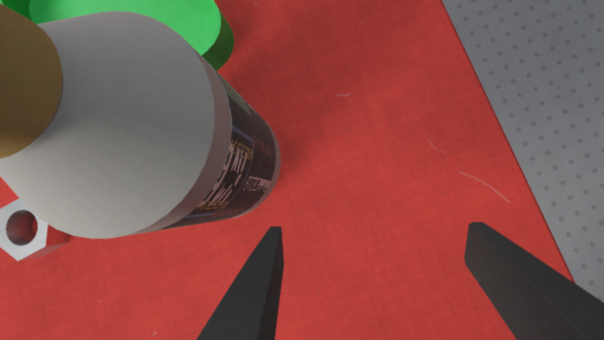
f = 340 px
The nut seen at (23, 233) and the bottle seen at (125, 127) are 18.4cm apart.
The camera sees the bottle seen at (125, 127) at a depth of 7.9cm.
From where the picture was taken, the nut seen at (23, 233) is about 20.5cm away.
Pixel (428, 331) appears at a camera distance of 18.0cm.
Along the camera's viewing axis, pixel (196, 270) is 19.8cm out.
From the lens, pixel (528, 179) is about 87.4cm away.
